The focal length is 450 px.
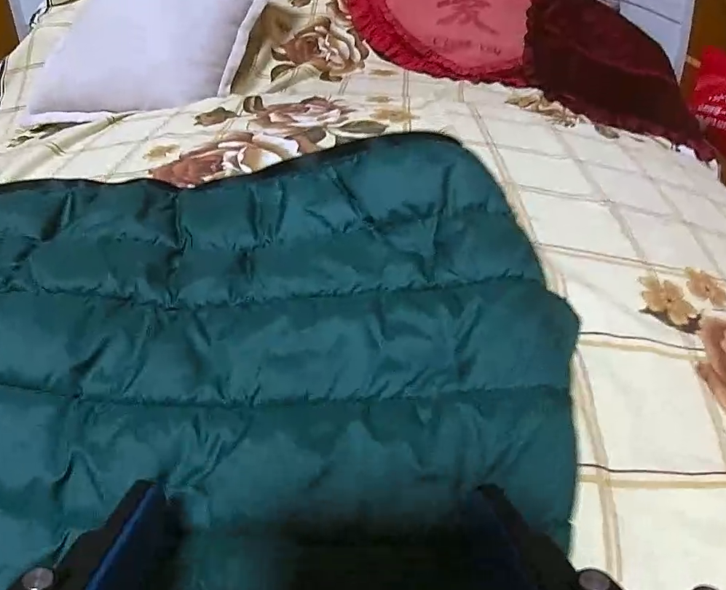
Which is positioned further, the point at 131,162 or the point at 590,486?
the point at 131,162

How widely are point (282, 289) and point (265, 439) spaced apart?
0.204ft

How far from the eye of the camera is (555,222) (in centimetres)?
35.5

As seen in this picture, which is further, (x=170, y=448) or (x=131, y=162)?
(x=131, y=162)

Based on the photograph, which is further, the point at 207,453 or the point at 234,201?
the point at 234,201

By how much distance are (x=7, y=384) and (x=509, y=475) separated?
0.565ft

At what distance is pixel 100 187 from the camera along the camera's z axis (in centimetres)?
21.3

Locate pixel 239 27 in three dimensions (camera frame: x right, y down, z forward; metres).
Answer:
(-0.190, -0.467, 0.646)

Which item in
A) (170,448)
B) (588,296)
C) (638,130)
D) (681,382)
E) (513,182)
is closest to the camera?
(170,448)

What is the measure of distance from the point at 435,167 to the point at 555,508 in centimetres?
15.4

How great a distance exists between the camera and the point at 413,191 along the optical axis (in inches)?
7.86

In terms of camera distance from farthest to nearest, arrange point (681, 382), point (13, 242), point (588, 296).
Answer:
point (588, 296), point (681, 382), point (13, 242)

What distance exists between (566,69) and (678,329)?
2.349ft

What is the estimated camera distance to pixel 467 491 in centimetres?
11.6

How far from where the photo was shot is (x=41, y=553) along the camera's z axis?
9.0 centimetres

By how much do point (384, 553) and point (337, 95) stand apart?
0.595 meters

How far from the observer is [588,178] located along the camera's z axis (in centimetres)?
43.2

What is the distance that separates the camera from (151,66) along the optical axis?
596mm

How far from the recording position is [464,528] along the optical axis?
10.8 cm

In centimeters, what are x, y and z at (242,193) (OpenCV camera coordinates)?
(-5.9, -5.2, 21.6)

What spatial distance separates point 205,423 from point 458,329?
0.089m

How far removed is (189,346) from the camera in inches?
5.65

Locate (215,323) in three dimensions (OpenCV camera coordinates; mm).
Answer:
(-52, 9, 152)
